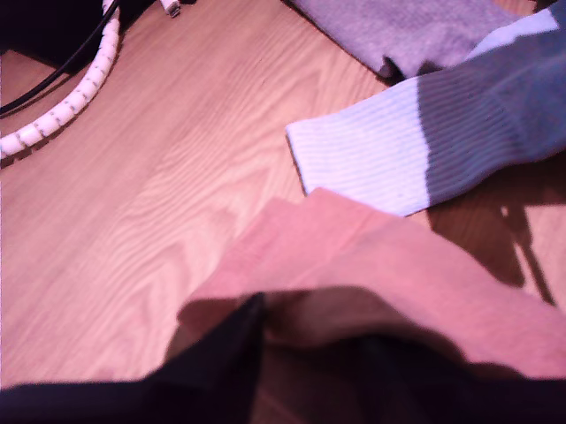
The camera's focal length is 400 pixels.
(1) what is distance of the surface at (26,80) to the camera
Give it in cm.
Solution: 29.4 centimetres, roughly.
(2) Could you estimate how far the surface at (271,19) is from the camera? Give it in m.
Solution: I'd estimate 0.272 metres.
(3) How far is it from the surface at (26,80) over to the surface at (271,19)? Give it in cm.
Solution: Somewhere around 18.6 centimetres.
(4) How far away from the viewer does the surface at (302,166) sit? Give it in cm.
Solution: I'd estimate 20.0 centimetres.
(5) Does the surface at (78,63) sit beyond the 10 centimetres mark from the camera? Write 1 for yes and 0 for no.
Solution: 1
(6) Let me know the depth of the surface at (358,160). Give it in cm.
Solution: About 19.2 centimetres from the camera.
